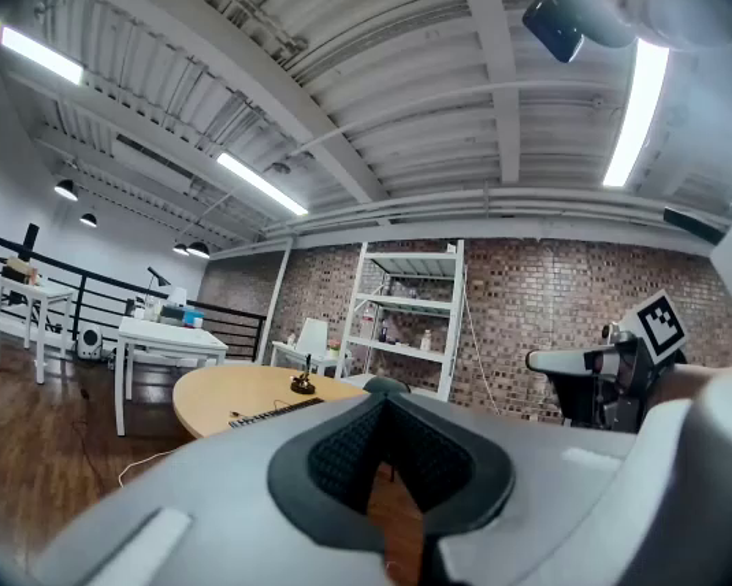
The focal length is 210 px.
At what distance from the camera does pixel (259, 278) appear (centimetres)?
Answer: That's 427.2 centimetres.
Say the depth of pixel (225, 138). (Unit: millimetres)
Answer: That's 1947 millimetres.
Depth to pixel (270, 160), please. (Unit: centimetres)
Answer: Its depth is about 235.7 centimetres.
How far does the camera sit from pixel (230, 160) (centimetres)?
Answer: 160.6 centimetres from the camera.
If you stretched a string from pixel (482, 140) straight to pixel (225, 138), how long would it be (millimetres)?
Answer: About 2948 millimetres, straight-line.
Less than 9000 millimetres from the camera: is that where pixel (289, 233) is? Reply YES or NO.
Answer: YES.
